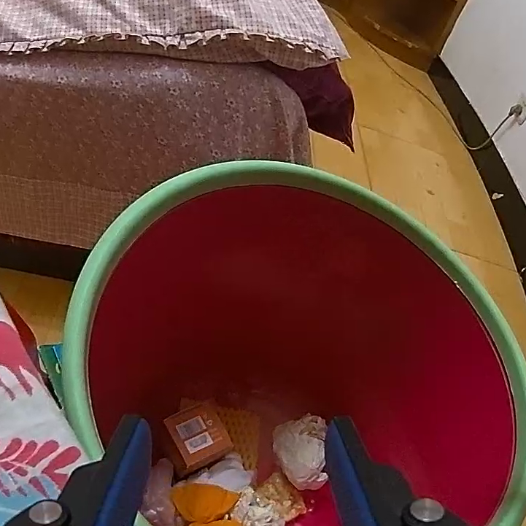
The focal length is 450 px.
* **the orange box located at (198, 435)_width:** 4.7 cm
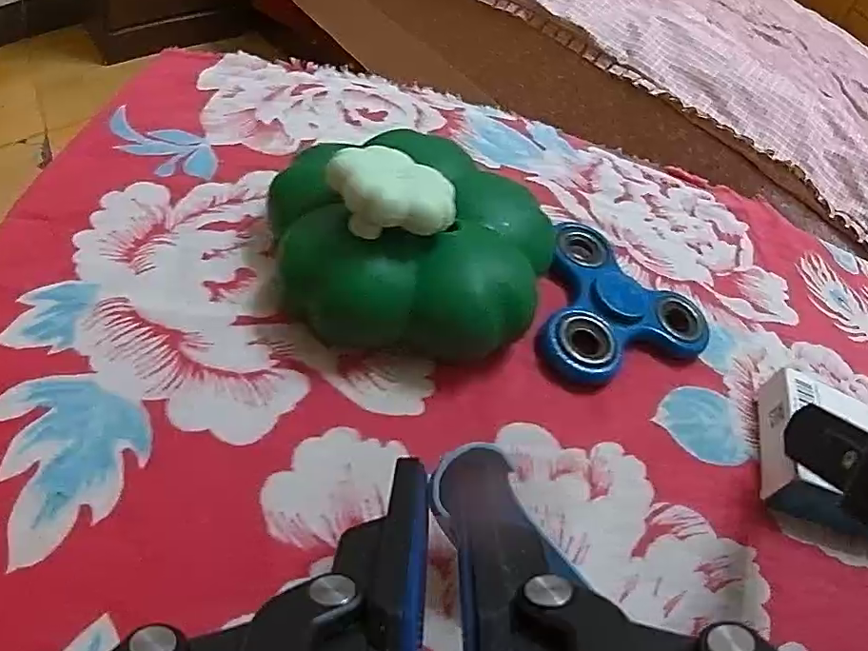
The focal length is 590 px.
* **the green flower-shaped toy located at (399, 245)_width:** 9.1 cm
